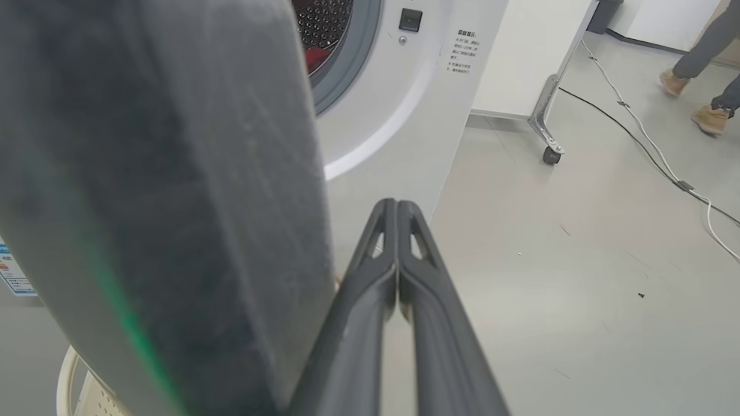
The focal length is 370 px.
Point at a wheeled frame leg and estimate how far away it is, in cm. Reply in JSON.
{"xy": [554, 152], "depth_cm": 113.3}
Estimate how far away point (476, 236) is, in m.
0.82
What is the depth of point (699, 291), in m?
0.83
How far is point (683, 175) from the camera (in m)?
1.29
